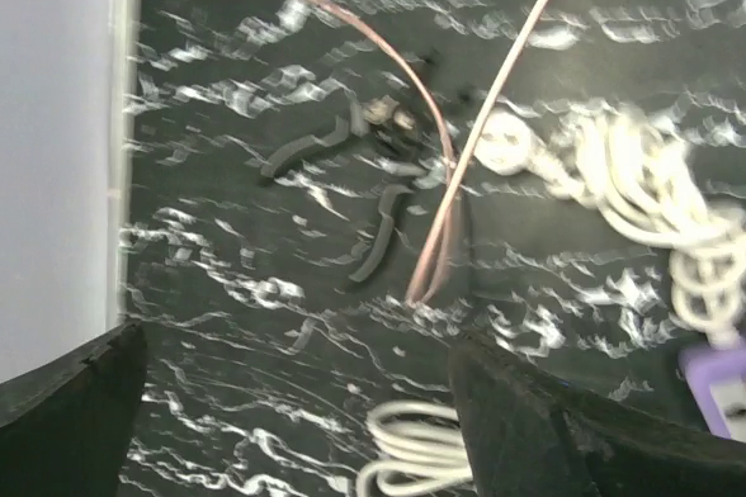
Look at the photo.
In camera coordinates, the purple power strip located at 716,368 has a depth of 27.8 cm.
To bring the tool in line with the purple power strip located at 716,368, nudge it right.
